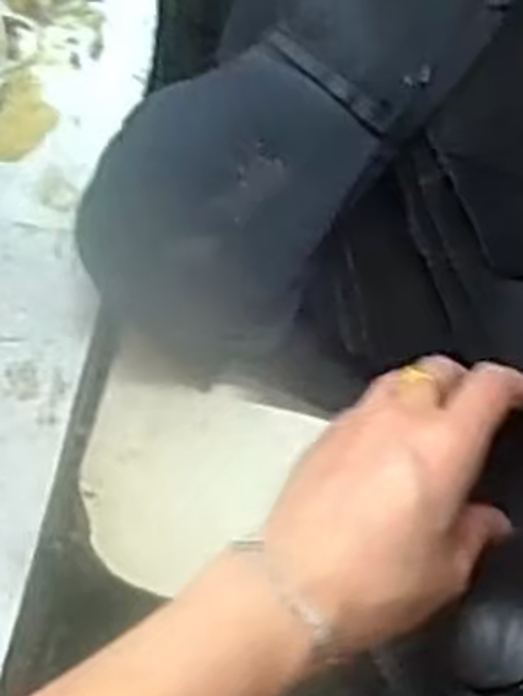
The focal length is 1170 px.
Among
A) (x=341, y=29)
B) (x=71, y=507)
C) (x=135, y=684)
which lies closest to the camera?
(x=135, y=684)

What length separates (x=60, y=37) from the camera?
0.576 meters

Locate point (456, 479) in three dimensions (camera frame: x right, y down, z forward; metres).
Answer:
(0.068, 0.046, 0.406)

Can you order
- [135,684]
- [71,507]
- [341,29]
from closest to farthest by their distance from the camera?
1. [135,684]
2. [341,29]
3. [71,507]

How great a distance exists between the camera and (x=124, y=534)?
0.560 m

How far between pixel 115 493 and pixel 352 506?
0.628ft

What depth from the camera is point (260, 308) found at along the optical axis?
0.519 metres

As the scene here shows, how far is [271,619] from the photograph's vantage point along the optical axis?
36.6cm

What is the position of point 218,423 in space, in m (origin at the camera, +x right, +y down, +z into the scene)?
(-0.020, 0.035, 0.554)

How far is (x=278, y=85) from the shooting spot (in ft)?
1.602

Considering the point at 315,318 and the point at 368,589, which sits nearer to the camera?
the point at 368,589

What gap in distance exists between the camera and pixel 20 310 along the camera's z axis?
568 millimetres

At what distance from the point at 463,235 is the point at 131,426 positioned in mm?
182

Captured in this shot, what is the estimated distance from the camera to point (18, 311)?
568mm

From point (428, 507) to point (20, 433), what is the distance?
23.7cm

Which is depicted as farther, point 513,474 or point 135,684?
point 513,474

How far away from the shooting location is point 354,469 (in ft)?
1.343

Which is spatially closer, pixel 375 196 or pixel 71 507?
pixel 375 196

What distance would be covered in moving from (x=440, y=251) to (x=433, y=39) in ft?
0.304

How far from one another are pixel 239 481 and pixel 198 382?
50mm

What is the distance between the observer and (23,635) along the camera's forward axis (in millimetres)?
558

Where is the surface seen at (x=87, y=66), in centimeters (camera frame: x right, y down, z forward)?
(-8.5, -13.9, 57.4)

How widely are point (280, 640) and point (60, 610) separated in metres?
0.229
